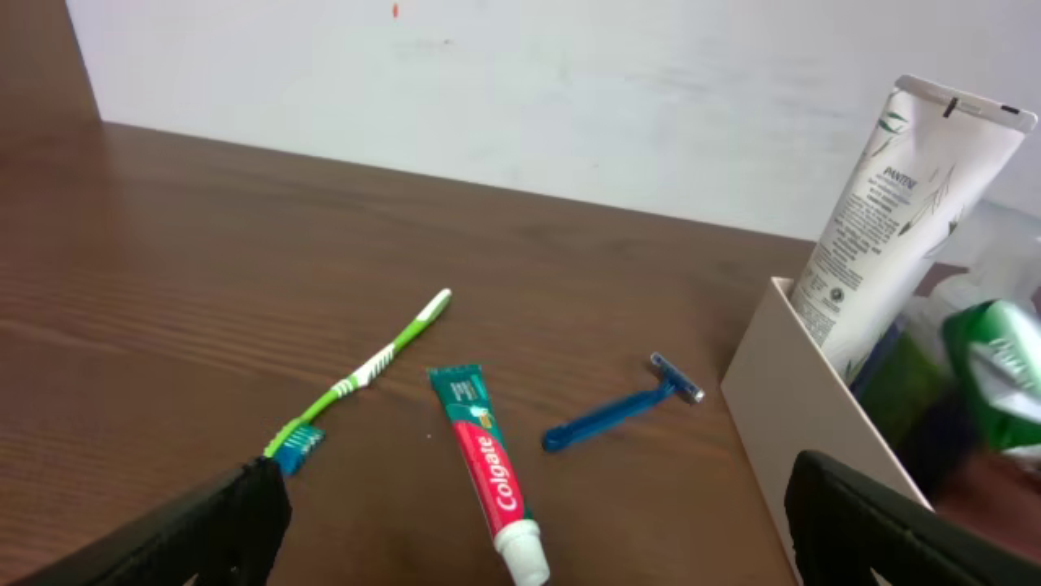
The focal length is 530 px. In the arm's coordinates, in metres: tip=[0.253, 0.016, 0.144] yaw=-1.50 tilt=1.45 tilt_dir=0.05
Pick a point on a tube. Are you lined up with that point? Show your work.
Tube: pixel (949, 135)
Where the gripper would land if lowered vertically: below the image
Offset right in the image ≈ 0.187 m
Offset up in the image ≈ 0.174 m
Image right, in the arm's axes = (cos(yaw), sin(yaw)) = (cos(-1.50), sin(-1.50)) = (0.071, -0.997)
Image up, in the arm's axes = (-sin(yaw), cos(yaw)) = (0.997, 0.071)
Move = offset right × image right + offset up × image up = 0.187 × (0.071, -0.997) + 0.174 × (0.997, 0.071) = (0.187, -0.174) m
Goal = tip + move = (0.253, 0.016) + (0.187, -0.174) = (0.440, -0.158) m
Distance to move = √(0.187² + (-0.174)²) = 0.255 m
Lined up (within 0.02 m)? 0.255 ≥ 0.02, so no
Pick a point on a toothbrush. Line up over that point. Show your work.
Toothbrush: pixel (298, 438)
Where the gripper would land if lowered vertically: below the image
Offset right in the image ≈ -0.096 m
Offset up in the image ≈ 0.128 m
Image right, in the arm's axes = (cos(yaw), sin(yaw)) = (cos(-1.50), sin(-1.50)) = (0.071, -0.997)
Image up, in the arm's axes = (-sin(yaw), cos(yaw)) = (0.997, 0.071)
Move = offset right × image right + offset up × image up = -0.096 × (0.071, -0.997) + 0.128 × (0.997, 0.071) = (0.121, 0.105) m
Goal = tip + move = (0.253, 0.016) + (0.121, 0.105) = (0.374, 0.121) m
Distance to move = √(0.121² + 0.105²) = 0.160 m
Already lined up (within 0.02 m)? 0.160 ≥ 0.02, so no
